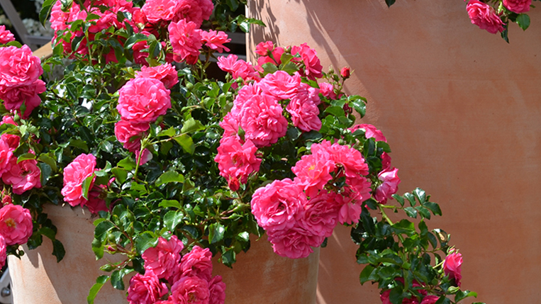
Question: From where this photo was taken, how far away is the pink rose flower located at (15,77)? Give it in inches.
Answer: 62.5

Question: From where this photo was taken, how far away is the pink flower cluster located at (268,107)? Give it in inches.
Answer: 60.6

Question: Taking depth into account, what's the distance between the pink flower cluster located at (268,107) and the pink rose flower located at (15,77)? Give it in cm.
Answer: 29.5

